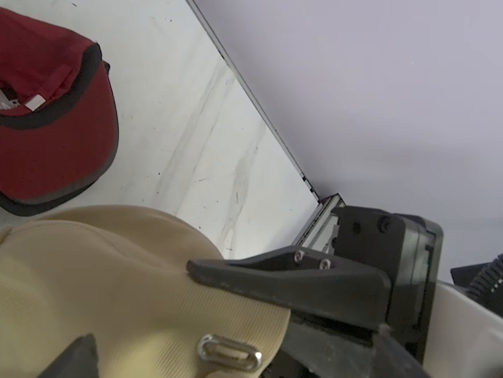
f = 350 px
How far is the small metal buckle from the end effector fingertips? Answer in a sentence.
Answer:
The small metal buckle is located 4.5 cm from the end effector's fingertips.
